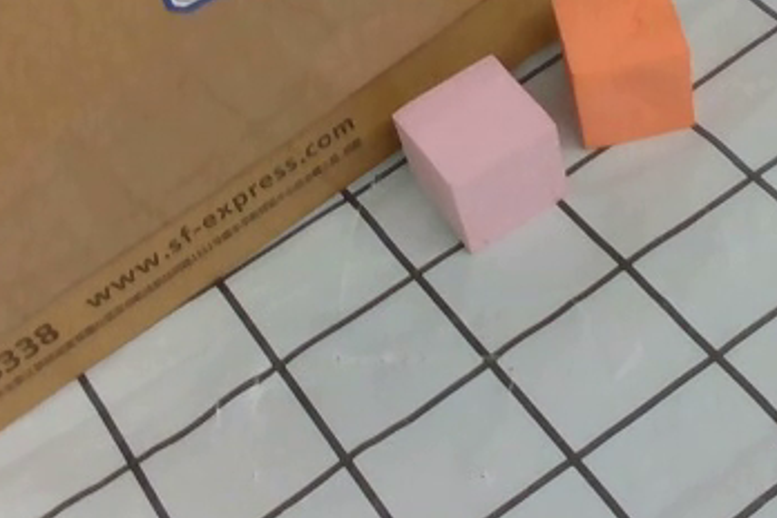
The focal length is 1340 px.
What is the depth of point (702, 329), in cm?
37.3
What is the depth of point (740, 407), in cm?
35.7
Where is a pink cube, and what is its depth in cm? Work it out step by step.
Pixel: (481, 144)
Edge pixels: (442, 82), (529, 220)
Span in the image = √((529 - 442)² + (220 - 82)²) = 163 px
Real span ≈ 4.9 cm
Distance = focal length · real span / span in the image = 1340 · 4.9 / 163 = 40.3 cm
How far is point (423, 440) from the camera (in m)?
0.369
